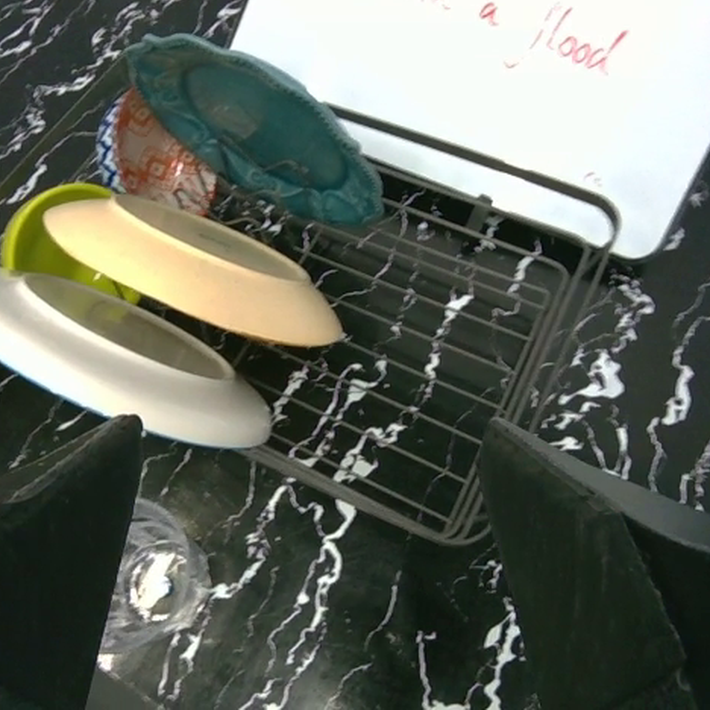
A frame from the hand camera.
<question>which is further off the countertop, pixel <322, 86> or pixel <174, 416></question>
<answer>The one that's higher is pixel <174, 416>.</answer>
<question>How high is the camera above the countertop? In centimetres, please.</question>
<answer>The lens's height over the countertop is 43.0 cm.</answer>
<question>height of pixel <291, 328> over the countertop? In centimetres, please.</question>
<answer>Measured up from the countertop, pixel <291, 328> is at 13.0 cm.</answer>
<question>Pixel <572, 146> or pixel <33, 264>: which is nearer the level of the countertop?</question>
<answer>Of pixel <572, 146> and pixel <33, 264>, pixel <572, 146> is lower.</answer>
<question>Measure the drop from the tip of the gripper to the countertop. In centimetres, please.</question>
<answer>The tool tip's height over the countertop is 28.8 cm.</answer>
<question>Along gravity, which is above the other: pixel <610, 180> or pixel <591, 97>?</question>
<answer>The one that's higher is pixel <591, 97>.</answer>
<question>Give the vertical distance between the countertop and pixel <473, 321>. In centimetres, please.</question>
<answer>Measured up from the countertop, pixel <473, 321> is at 0.0 cm.</answer>
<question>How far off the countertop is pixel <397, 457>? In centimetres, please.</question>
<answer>Measured up from the countertop, pixel <397, 457> is at 0.0 cm.</answer>
